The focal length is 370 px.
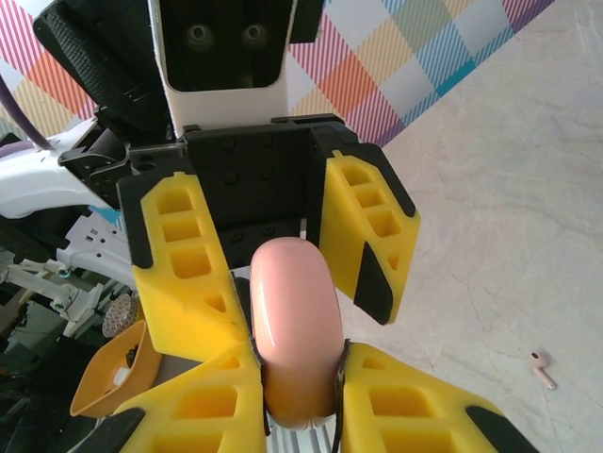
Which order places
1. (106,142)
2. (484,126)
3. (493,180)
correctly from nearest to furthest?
(106,142) → (493,180) → (484,126)

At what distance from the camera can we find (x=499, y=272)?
413 millimetres

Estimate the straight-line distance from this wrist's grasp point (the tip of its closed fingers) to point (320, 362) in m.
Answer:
0.018

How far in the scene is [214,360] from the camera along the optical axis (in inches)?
3.15

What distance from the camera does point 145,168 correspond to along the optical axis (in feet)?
0.462

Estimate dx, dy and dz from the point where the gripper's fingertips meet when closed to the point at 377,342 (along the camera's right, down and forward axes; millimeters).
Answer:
(100, 109, 374)

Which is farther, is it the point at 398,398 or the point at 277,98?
the point at 277,98

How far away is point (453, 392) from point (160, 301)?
7.3 cm

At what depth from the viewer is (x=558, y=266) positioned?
375 mm

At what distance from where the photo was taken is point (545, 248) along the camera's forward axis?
39.3 cm

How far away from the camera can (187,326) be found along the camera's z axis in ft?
0.330

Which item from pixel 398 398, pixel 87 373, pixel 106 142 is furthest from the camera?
pixel 87 373

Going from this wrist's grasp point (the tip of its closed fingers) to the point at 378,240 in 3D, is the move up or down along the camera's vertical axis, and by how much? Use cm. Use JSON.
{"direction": "up", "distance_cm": 3.1}

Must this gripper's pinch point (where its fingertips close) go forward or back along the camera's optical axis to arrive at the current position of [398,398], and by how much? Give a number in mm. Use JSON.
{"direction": "back", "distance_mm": 24}

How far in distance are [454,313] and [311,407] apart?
1.277ft

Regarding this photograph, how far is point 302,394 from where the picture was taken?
0.077 metres

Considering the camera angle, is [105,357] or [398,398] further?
[105,357]

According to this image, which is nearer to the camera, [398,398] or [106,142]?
[398,398]

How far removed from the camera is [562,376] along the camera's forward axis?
0.320 m

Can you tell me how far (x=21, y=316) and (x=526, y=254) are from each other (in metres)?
3.757

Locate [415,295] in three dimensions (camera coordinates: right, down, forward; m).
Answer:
(0.150, 0.086, 0.470)

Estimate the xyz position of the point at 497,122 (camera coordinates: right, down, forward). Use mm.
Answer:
(301, -159, 553)

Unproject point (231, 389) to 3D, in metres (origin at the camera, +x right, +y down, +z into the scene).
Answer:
(-0.012, 0.030, 0.069)

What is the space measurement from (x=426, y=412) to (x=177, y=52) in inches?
4.62

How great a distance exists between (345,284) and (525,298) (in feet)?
1.063

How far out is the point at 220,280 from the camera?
10.4 cm

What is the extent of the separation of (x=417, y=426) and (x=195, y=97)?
122 millimetres
